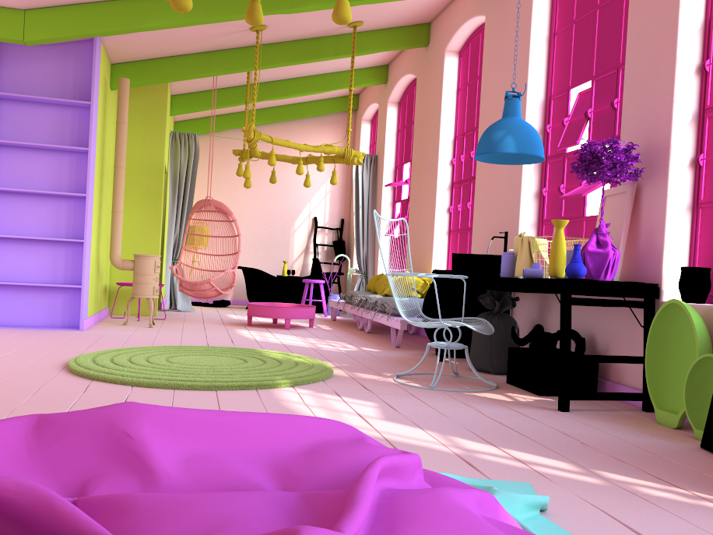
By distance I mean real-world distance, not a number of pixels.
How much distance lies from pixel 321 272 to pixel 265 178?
204cm

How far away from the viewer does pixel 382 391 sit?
455 cm

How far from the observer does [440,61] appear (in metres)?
8.75

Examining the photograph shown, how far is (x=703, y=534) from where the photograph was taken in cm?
221

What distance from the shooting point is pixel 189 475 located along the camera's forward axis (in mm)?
1311

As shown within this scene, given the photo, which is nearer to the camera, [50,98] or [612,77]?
[612,77]

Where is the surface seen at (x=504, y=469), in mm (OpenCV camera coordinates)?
(613, 840, 2841)

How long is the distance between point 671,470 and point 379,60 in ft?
29.2

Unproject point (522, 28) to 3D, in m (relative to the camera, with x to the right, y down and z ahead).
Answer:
(1.57, -2.26, 6.55)

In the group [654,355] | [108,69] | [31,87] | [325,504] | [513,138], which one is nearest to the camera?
[325,504]

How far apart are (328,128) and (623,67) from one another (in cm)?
842

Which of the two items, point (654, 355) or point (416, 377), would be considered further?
point (416, 377)

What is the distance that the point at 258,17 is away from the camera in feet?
12.2

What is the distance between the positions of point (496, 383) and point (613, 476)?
7.61 feet

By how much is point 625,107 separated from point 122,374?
386cm

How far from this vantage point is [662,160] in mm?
4455

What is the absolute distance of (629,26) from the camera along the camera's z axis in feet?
16.1

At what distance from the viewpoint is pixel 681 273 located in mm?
4222

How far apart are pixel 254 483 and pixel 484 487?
51.7 inches

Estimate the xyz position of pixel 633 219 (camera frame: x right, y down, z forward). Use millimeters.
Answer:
(1896, -324, 4699)

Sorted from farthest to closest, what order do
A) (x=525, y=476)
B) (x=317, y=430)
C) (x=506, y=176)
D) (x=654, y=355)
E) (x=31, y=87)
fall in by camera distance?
(x=31, y=87)
(x=506, y=176)
(x=654, y=355)
(x=525, y=476)
(x=317, y=430)

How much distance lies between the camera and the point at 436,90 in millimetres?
8863

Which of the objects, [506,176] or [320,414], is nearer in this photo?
[320,414]
